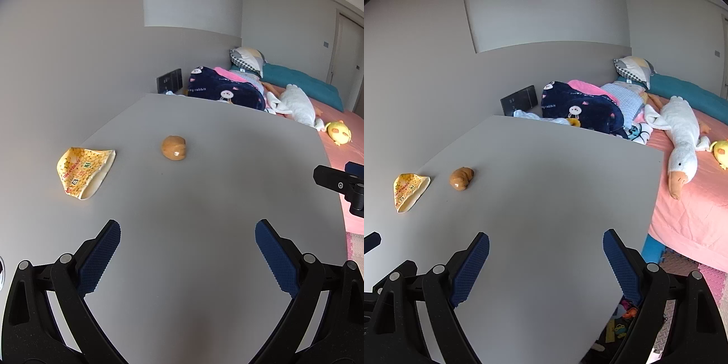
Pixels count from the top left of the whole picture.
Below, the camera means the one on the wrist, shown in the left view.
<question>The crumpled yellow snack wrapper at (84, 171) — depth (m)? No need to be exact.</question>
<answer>Around 0.24 m.</answer>
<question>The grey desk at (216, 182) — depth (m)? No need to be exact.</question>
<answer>Around 0.23 m.</answer>
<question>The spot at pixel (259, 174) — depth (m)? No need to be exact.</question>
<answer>Around 0.24 m.</answer>
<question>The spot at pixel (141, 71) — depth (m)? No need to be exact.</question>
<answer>Around 0.40 m.</answer>
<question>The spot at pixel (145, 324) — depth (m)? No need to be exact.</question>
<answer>Around 0.12 m.</answer>
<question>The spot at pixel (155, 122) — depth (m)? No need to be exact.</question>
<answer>Around 0.35 m.</answer>
